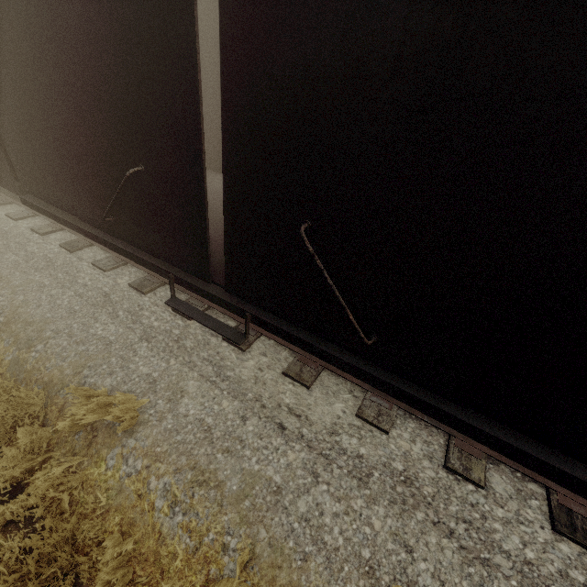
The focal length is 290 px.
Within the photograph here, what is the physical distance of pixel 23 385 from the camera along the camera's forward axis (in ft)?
12.3

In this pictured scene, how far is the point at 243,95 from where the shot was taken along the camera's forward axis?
6.63ft

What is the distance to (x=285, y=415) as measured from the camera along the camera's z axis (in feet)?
11.5

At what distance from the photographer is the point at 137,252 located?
11.6 ft

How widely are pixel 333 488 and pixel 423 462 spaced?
39.9 inches

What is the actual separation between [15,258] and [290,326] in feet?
19.5

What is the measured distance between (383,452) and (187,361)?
2.69m

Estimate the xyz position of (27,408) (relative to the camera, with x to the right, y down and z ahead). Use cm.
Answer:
(-309, 133, 340)

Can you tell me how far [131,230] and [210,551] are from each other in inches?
134

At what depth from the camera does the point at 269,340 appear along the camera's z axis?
4344mm

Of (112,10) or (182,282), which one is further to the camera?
(182,282)

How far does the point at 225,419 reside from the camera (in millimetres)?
3439

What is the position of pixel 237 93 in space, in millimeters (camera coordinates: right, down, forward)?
(-391, -1388, 2033)

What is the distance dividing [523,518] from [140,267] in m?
6.19

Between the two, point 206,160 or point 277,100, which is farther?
point 206,160

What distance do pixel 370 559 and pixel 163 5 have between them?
15.1ft

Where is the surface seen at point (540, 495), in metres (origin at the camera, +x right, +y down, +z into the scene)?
(2.54, 2.08, 3.02)

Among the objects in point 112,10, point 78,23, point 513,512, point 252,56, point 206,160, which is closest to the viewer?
point 252,56

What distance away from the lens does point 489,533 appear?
9.00ft

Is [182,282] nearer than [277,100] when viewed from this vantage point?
No

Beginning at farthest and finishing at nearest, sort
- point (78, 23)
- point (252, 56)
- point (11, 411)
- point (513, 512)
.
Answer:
point (11, 411) → point (513, 512) → point (78, 23) → point (252, 56)

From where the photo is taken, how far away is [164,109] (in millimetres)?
2420

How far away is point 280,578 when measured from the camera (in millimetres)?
2482
